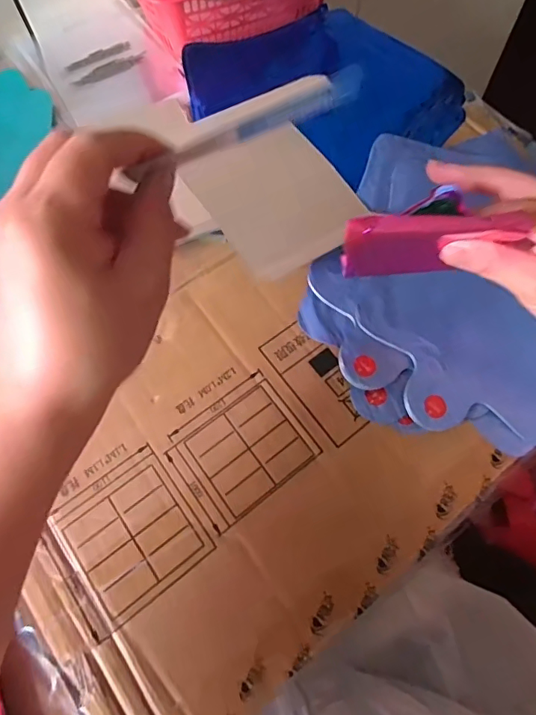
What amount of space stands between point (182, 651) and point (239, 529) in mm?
71

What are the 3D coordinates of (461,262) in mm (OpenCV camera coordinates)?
(116, -57, 300)

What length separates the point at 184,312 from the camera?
15.23 inches

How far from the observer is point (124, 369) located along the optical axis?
0.22 meters

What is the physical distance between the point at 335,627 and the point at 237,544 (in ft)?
0.25

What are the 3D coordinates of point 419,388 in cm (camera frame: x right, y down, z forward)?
(10.5, 2.1, 35.7)

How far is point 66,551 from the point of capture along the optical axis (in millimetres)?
336

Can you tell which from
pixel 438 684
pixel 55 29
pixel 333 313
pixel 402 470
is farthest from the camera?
pixel 55 29

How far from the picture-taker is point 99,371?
209 mm

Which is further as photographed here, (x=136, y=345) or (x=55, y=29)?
(x=55, y=29)

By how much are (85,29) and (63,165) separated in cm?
48.1

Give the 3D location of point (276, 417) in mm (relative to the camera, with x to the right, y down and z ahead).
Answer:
(6, 41, 362)

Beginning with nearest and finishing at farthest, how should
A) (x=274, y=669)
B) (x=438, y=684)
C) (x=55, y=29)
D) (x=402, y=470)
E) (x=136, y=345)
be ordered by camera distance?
1. (x=136, y=345)
2. (x=274, y=669)
3. (x=402, y=470)
4. (x=438, y=684)
5. (x=55, y=29)

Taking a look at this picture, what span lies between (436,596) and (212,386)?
304mm

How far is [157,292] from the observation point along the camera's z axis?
0.711 ft

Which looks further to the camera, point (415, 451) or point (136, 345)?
point (415, 451)

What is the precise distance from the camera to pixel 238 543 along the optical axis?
336 millimetres

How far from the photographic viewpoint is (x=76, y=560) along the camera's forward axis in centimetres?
33.4

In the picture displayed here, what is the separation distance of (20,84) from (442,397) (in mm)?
471

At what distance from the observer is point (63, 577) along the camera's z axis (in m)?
0.33

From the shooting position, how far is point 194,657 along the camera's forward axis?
0.32 m

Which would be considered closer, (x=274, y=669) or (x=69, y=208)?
(x=69, y=208)

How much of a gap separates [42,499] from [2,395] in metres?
0.04
